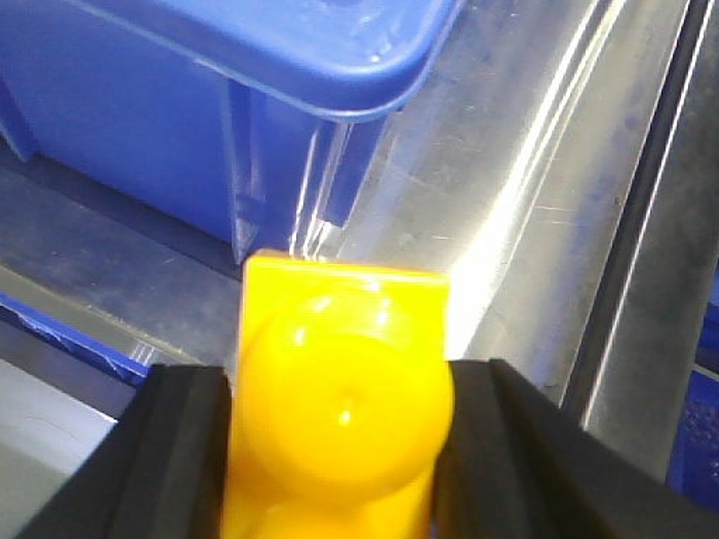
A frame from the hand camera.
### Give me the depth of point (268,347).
Approximately 10.1 centimeters.

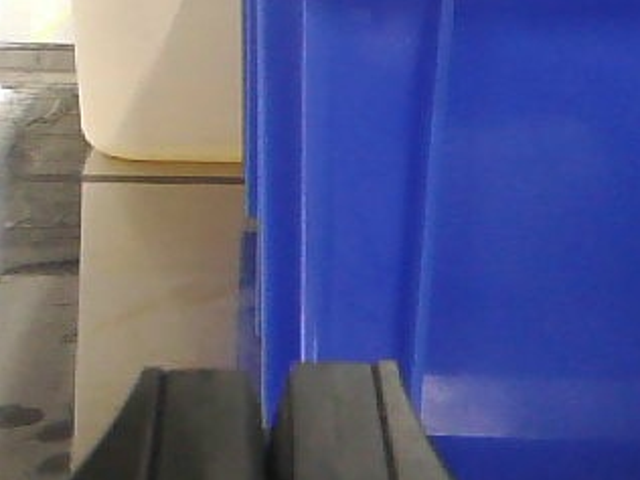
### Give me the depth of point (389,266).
Approximately 26.5 centimeters.

